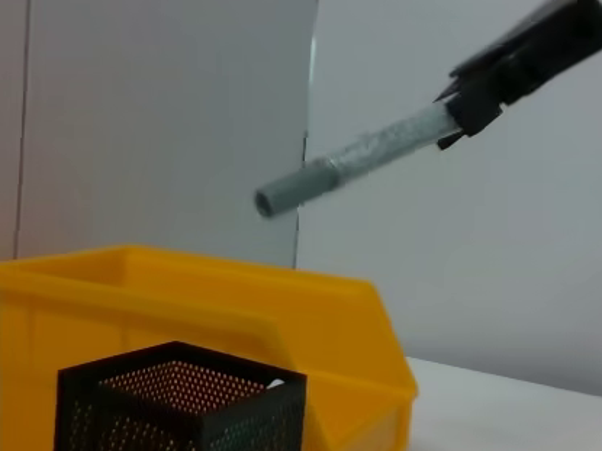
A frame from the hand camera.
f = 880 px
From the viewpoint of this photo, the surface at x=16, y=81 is 552 millimeters away.
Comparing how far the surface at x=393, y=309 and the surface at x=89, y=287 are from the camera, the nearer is the surface at x=89, y=287.
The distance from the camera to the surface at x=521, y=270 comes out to 849 millimeters.
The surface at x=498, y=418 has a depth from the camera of 702 millimeters.
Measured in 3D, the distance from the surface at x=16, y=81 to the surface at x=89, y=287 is 167 millimeters.
